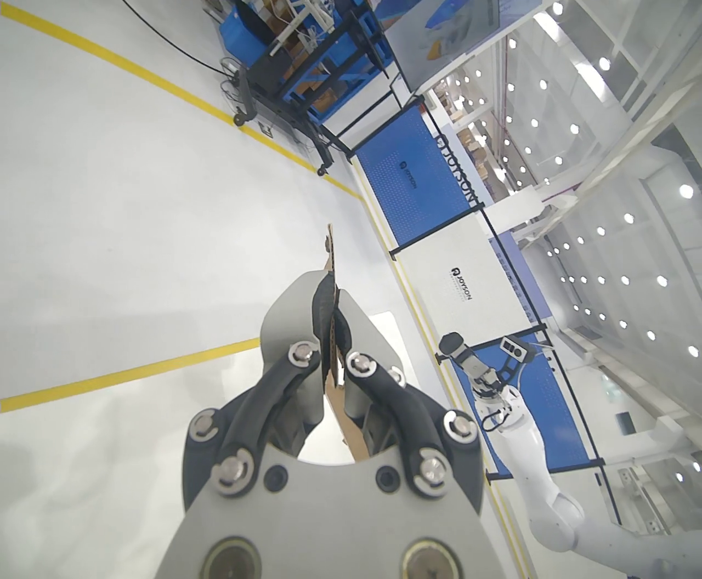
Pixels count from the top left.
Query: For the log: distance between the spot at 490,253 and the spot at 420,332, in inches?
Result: about 46 inches
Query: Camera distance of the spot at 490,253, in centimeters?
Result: about 275 centimeters
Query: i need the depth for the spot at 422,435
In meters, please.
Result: about 0.06 meters
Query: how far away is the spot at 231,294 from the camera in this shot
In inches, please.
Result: about 46 inches
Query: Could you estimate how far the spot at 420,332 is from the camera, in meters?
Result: about 3.17 meters
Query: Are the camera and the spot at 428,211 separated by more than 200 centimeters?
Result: yes
